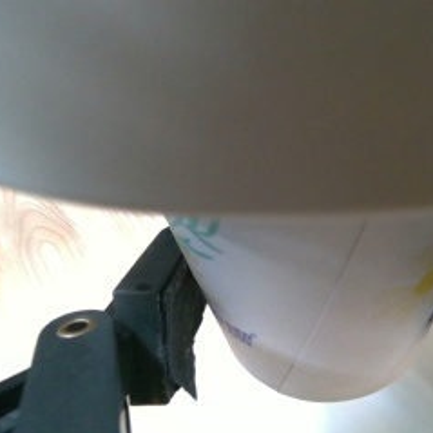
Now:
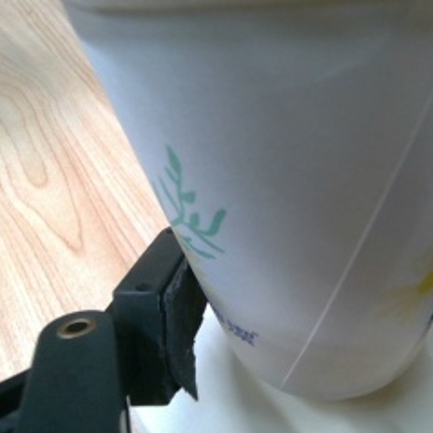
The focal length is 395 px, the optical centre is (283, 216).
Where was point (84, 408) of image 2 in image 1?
on the gripper
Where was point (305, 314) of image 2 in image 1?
moved
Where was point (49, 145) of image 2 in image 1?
[85, 294]
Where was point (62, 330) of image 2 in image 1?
on the gripper
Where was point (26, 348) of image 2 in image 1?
out of view
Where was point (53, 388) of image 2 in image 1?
on the gripper
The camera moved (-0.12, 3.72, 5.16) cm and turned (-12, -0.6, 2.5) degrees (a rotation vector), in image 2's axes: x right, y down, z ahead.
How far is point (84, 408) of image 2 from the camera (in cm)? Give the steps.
Same point in image 1: it moves with the camera, so can't triangulate
Depth ≈ 4.8 cm
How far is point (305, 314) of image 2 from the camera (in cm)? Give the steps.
Same point in image 1: it moved, so can't triangulate
Depth ≈ 6.1 cm
